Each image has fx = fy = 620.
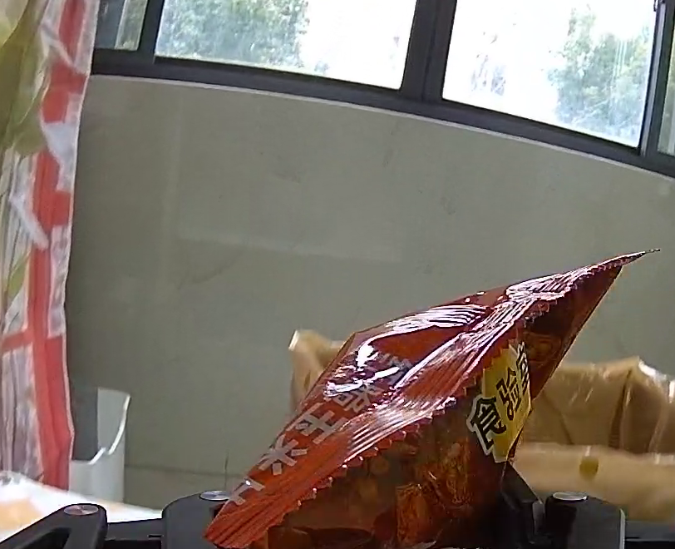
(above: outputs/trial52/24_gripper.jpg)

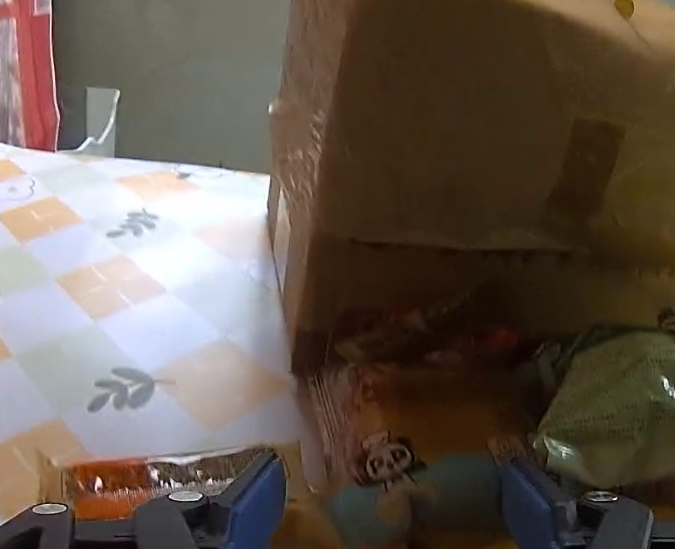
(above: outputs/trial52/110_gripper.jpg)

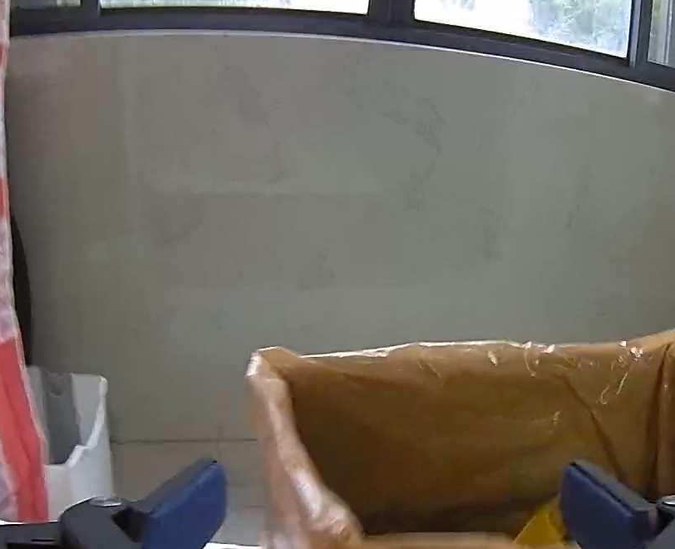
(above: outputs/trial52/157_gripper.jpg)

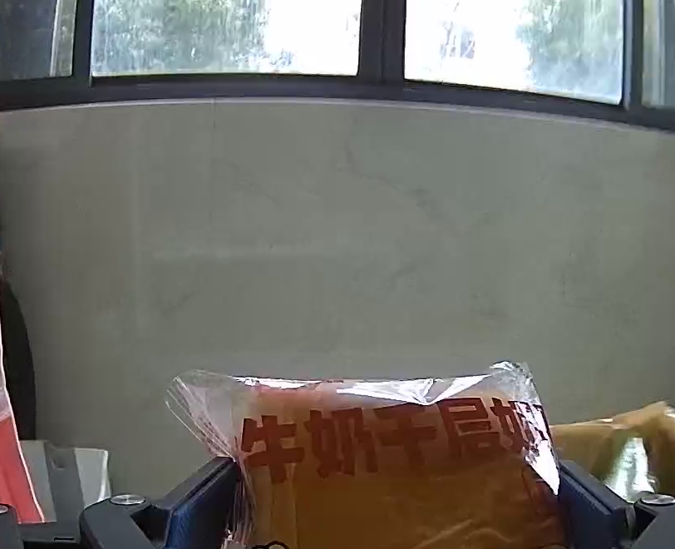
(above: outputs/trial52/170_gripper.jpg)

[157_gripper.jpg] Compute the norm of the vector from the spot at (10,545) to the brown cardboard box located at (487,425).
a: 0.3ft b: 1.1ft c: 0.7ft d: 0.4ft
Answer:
b
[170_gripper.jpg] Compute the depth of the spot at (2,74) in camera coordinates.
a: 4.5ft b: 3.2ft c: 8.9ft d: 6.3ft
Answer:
a
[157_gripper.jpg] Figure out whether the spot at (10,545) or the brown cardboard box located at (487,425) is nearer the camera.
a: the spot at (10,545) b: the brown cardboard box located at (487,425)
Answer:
a
